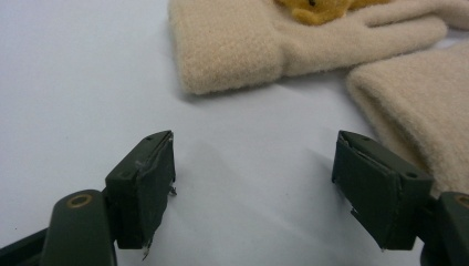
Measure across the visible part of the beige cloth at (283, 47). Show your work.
Real size ≈ 13.9 cm
Edges: (174, 47), (425, 47)
Apparent size = 425 - 174 = 251 px
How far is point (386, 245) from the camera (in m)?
0.067
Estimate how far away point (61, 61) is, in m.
0.142
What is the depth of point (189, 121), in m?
0.124
